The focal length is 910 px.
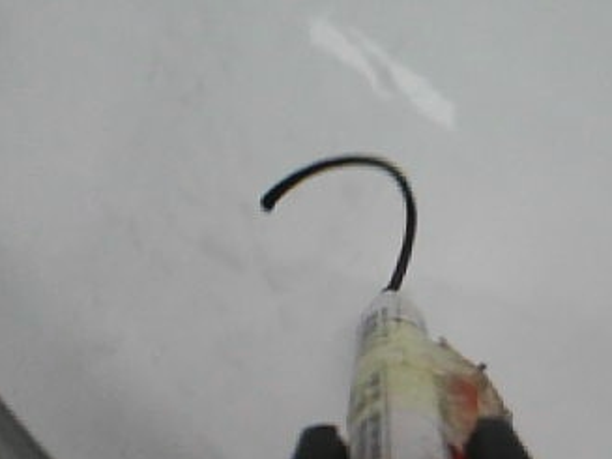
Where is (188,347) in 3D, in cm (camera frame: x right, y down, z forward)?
(-3.2, 3.2, 25.3)

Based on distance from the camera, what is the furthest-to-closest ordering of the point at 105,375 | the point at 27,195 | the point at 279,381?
1. the point at 27,195
2. the point at 105,375
3. the point at 279,381

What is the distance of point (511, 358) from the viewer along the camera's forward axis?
0.199 metres

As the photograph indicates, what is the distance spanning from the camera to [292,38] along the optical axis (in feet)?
0.787

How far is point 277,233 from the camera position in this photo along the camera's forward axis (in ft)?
0.781

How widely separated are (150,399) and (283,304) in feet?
0.171

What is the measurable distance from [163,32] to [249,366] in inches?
3.83

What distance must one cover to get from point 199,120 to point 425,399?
151 millimetres

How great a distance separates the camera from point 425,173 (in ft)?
0.705

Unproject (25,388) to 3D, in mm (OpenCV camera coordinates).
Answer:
(-84, 48, 289)

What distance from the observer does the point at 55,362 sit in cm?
28.2

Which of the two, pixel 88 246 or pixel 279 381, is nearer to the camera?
pixel 279 381

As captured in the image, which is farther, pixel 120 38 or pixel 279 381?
pixel 120 38

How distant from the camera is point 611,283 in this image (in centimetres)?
18.8

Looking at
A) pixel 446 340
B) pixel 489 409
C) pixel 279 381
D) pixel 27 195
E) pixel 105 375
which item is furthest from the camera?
pixel 27 195

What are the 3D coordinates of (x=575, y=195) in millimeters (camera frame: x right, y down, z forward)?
(58, -7, 194)

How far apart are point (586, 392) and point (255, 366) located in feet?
0.289

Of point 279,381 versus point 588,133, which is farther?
point 279,381

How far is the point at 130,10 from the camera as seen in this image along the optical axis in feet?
0.896

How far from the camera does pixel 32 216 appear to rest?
290mm

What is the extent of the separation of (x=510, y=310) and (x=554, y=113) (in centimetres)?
4.5

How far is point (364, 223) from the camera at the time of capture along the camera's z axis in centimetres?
22.4

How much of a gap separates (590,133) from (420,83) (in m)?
0.044
